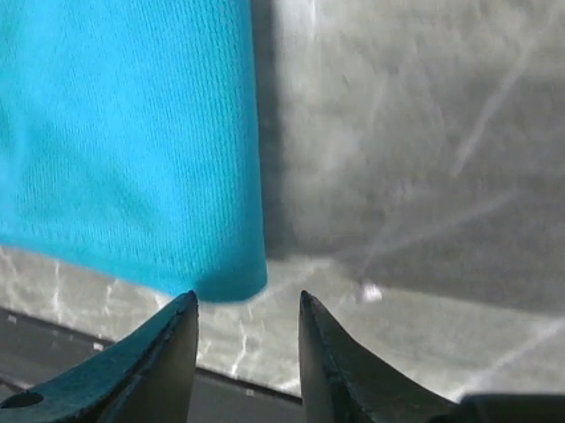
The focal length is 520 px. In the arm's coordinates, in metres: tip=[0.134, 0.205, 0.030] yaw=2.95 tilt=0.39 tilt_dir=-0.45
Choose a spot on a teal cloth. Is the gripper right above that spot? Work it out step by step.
Teal cloth: pixel (47, 80)
Going straight down, the gripper lands at: (255, 290)
Offset right in the picture ≈ -0.062 m
Offset up in the picture ≈ 0.052 m
Picture right, in the arm's axes = (cos(yaw), sin(yaw)) = (cos(2.95), sin(2.95)) = (-0.982, 0.190)
Picture up, in the arm's axes = (-sin(yaw), cos(yaw)) = (-0.190, -0.982)
Move = offset right * picture right + offset up * picture up = -0.062 * (-0.982, 0.190) + 0.052 * (-0.190, -0.982) = (0.051, -0.063) m
Target = tip + move = (0.134, 0.205) + (0.051, -0.063) = (0.185, 0.142) m
Distance to move = sqrt(0.051^2 + (-0.063)^2) = 0.081 m
Lined up (within 0.02 m)? 0.081 >= 0.02, so no
